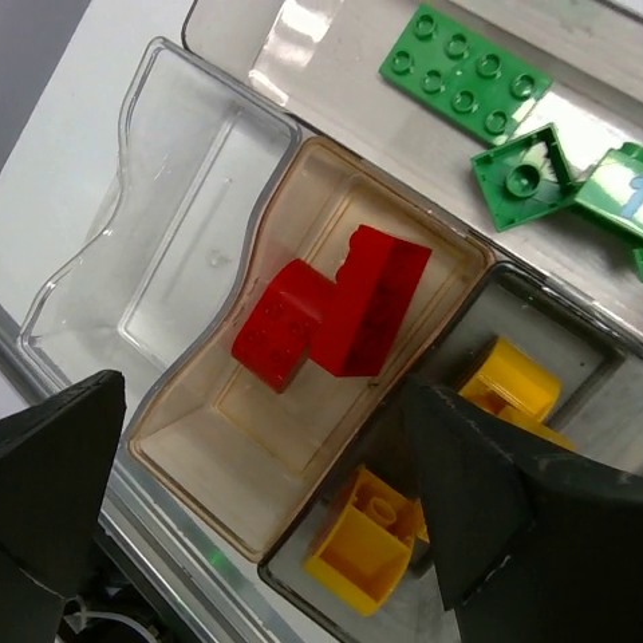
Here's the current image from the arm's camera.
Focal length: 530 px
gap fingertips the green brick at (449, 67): 0.162 meters
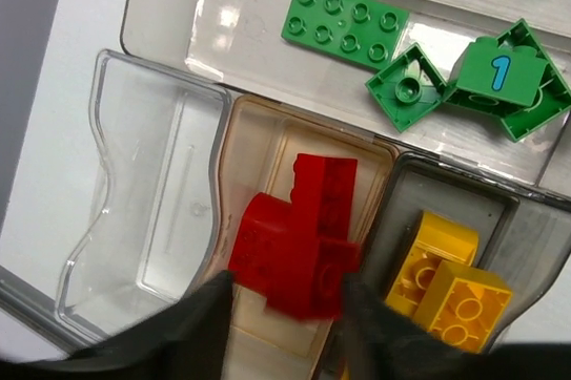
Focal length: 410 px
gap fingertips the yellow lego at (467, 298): 0.099 meters
